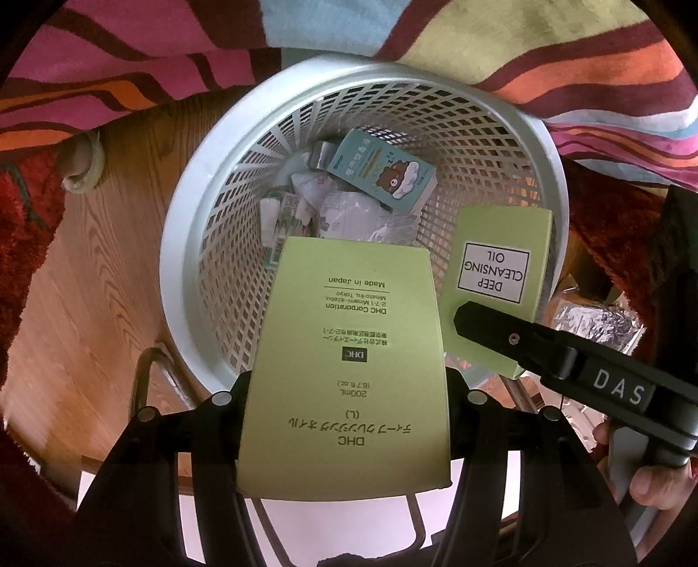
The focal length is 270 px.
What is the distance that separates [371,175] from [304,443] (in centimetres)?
19.7

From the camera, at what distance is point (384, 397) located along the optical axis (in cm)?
7.1

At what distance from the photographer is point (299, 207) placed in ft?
0.839

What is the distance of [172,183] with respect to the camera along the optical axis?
0.834ft

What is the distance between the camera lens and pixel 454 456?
0.067 m

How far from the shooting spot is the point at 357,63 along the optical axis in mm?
65

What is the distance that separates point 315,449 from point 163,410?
1.953 feet

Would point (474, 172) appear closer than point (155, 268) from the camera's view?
Yes

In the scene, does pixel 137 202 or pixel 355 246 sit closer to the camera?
pixel 355 246

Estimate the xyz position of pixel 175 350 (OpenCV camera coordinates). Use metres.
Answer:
(-0.291, 0.111, 0.371)

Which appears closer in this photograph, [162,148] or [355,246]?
[355,246]

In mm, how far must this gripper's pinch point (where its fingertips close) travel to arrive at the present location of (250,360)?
73

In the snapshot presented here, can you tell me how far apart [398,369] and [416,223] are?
9.45 inches

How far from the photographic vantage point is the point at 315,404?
0.069 meters

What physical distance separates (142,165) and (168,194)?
0.183ft

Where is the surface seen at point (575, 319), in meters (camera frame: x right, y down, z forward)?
(0.577, 0.090, 0.495)

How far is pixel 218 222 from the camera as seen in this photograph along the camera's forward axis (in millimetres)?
115

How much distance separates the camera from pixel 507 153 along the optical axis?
5.31 inches

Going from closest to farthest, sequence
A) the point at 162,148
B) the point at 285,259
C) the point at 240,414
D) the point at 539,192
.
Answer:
the point at 240,414, the point at 285,259, the point at 539,192, the point at 162,148

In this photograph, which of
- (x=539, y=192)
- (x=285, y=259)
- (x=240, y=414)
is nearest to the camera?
(x=240, y=414)

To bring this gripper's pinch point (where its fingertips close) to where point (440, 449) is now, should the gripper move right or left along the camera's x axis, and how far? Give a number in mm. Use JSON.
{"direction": "right", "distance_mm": 27}

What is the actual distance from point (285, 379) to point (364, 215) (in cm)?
19.7

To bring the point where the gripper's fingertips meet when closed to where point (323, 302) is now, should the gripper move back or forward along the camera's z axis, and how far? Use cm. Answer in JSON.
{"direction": "back", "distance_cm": 4.3}

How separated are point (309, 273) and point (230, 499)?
0.249 feet

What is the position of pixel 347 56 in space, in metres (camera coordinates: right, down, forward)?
(0.000, -0.072, 0.062)

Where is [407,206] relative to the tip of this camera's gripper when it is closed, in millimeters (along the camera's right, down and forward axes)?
(47, -97, 73)

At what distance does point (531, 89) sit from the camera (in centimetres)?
6.2
